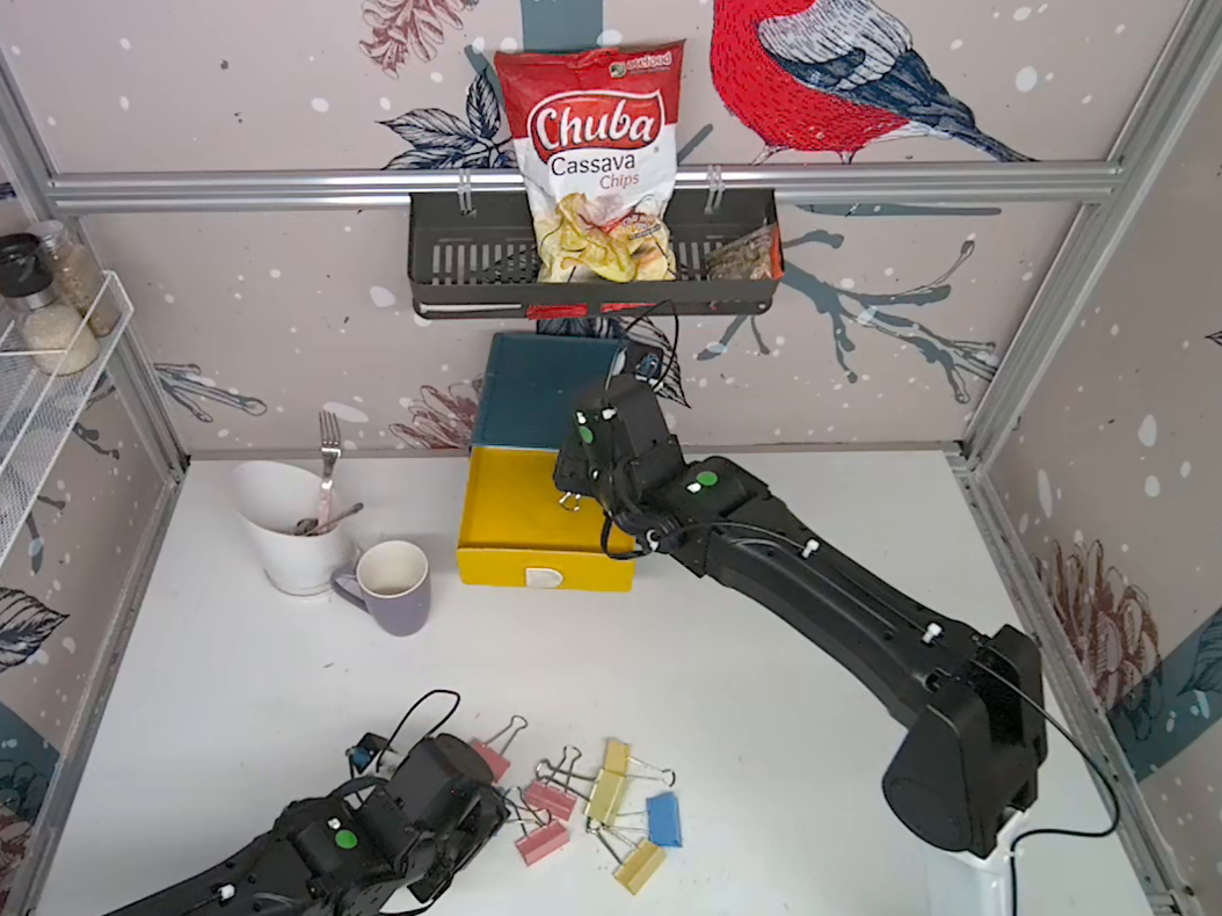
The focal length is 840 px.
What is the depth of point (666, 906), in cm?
84.0
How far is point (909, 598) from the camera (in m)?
0.552
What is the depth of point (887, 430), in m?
1.244
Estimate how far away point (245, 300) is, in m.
1.092
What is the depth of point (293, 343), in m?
1.138
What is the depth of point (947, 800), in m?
0.509
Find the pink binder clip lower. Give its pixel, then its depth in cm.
(532, 845), 86.1 cm
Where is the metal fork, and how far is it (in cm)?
(329, 428), 104.0 cm
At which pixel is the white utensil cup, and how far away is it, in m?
(279, 504), 1.053 m
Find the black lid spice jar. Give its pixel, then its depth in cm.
(57, 337), 84.2 cm
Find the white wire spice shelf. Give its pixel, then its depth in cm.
(19, 385), 86.5 cm
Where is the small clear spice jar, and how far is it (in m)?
(82, 286), 0.874 m
